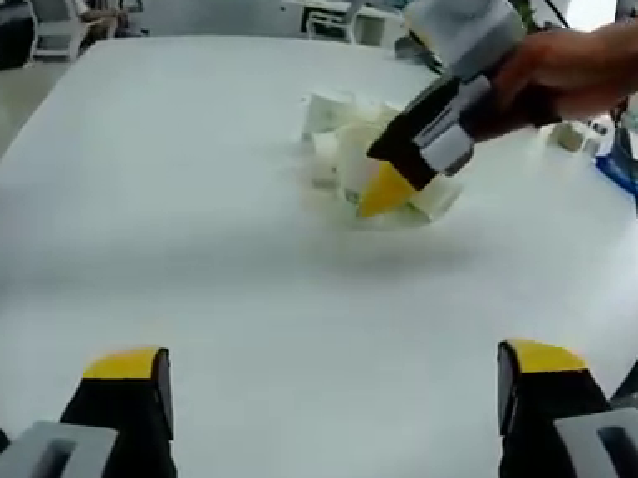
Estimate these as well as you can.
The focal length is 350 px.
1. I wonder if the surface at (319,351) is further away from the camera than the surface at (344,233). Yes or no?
No
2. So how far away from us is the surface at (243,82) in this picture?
628 mm
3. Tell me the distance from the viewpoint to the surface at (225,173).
384 mm
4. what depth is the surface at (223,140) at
440 mm
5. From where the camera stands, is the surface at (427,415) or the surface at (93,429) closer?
The surface at (93,429)
